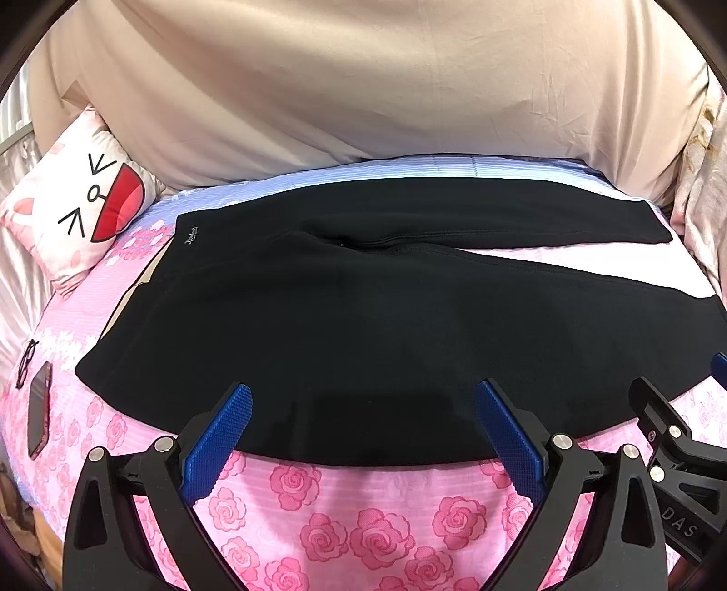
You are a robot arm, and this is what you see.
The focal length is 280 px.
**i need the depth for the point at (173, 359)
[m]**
0.216 meters

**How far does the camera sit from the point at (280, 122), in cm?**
39.0 centimeters

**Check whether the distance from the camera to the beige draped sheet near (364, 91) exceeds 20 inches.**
No

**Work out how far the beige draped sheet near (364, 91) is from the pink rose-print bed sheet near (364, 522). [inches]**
19.4 inches

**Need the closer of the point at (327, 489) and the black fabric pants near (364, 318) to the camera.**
The point at (327, 489)

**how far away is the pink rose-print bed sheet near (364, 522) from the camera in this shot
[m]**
0.132 meters

